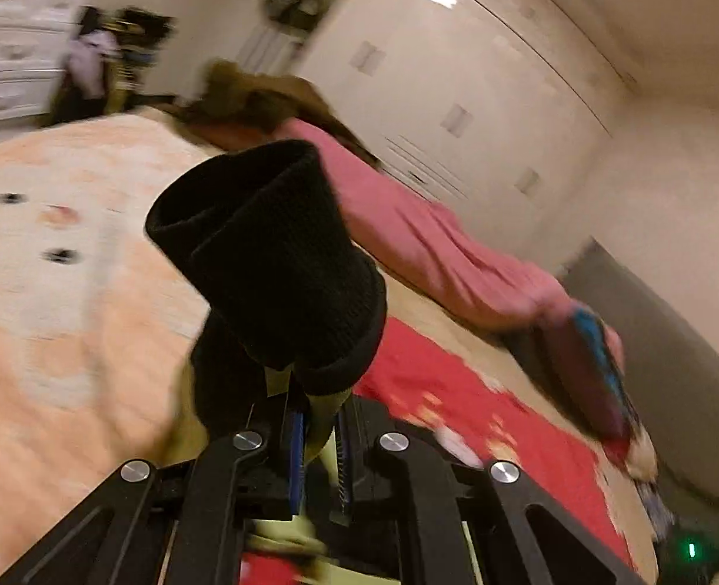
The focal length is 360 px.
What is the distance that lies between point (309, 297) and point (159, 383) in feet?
0.878

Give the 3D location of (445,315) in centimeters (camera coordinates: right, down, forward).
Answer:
(22.2, 5.9, 91.3)

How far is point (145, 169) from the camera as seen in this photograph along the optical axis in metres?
0.527

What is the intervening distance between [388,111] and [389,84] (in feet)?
0.682

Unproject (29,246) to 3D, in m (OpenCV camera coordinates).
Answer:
(-0.337, -0.045, 0.253)

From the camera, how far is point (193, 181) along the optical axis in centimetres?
8.0

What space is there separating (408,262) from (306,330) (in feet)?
2.703

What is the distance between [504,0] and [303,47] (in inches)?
69.42

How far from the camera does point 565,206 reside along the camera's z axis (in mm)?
2773

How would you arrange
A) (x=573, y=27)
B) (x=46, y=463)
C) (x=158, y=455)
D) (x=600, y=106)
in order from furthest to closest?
(x=600, y=106) → (x=573, y=27) → (x=158, y=455) → (x=46, y=463)

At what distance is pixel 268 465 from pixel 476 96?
2892mm

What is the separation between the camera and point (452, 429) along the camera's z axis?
502 mm

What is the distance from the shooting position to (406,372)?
20.61 inches

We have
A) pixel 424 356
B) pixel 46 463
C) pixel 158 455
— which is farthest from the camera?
pixel 424 356

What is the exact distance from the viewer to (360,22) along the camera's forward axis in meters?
2.062

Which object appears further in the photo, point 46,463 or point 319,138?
point 319,138

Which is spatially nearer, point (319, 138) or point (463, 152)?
point (319, 138)

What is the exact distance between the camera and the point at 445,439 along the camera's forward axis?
474mm

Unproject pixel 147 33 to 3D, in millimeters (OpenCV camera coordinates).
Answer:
(-1134, -1444, 1360)

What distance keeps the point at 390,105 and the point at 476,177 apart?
87.4 cm

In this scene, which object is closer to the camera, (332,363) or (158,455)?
(332,363)

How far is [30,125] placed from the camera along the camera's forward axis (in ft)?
2.796

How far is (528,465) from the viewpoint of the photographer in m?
0.546
